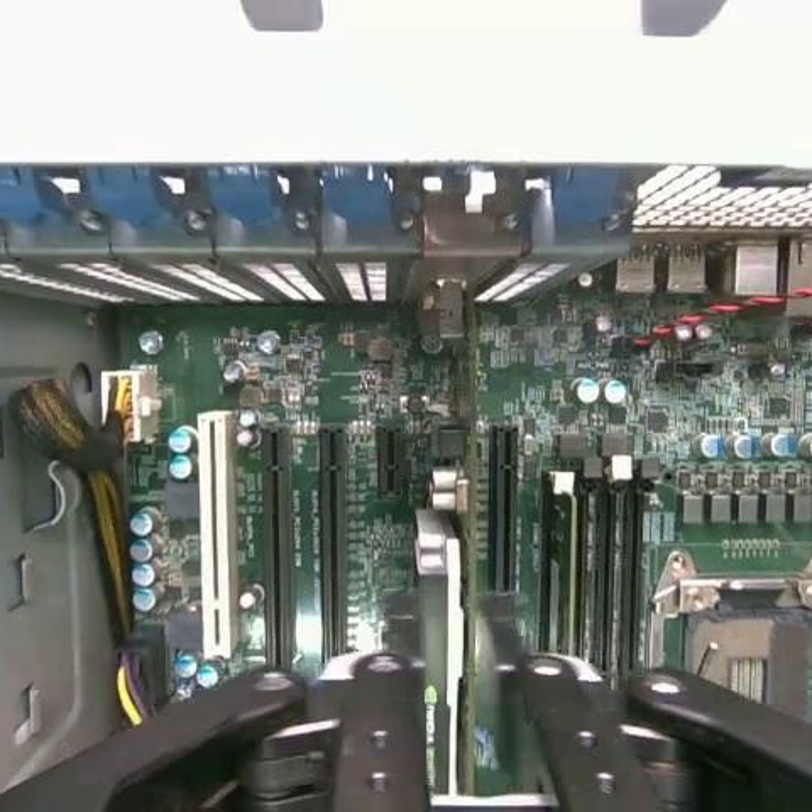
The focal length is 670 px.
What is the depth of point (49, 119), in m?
0.087
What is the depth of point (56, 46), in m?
0.086
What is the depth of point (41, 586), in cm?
19.6
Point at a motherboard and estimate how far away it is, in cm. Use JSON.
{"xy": [670, 489], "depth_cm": 24.8}
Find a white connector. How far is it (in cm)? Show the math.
Position in the image: (144, 430)
Opposite edges: (131, 369), (131, 442)
Apparent span = 442 - 369 = 73 px
Real span ≈ 2.4 cm
Depth = focal length * real span / apparent span = 670 * 2.4 / 73 = 22.0 cm
